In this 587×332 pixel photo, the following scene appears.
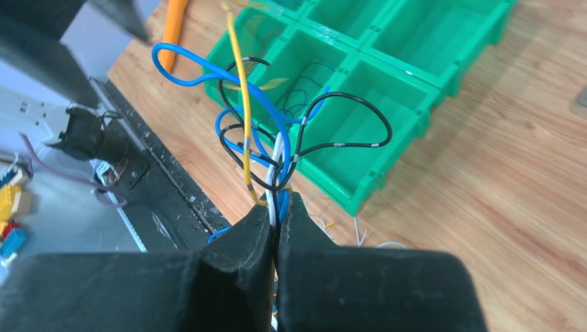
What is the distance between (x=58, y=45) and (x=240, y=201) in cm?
36.4

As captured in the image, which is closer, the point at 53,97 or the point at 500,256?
the point at 500,256

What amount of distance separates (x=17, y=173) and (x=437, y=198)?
3.323ft

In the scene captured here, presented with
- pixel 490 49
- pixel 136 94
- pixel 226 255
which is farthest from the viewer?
pixel 136 94

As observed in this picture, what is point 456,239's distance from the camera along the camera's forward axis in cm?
36.6

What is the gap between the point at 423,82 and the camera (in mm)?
354

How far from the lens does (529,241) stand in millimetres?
337

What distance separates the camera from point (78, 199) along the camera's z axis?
26.96 inches

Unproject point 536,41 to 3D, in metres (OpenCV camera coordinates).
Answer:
(0.314, -0.161, 0.388)

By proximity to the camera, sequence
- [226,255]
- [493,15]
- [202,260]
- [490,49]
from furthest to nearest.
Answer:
[490,49] > [493,15] > [226,255] > [202,260]

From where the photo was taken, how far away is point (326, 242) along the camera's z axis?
0.277ft

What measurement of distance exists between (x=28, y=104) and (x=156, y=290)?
61.4cm

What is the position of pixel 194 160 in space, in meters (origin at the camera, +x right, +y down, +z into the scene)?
(-0.189, -0.011, 0.574)

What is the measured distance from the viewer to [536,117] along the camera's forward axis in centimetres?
36.5

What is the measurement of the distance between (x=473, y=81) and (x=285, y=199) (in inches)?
15.56

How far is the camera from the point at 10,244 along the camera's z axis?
70.8cm

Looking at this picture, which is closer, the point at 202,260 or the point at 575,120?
the point at 202,260

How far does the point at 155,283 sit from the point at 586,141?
0.464 meters

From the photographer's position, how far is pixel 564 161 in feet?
1.126

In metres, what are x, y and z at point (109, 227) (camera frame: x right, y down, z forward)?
(-0.380, 0.126, 0.615)

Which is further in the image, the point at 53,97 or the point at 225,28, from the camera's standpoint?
the point at 53,97

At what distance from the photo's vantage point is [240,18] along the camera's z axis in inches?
20.15

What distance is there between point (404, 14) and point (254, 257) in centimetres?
43.6
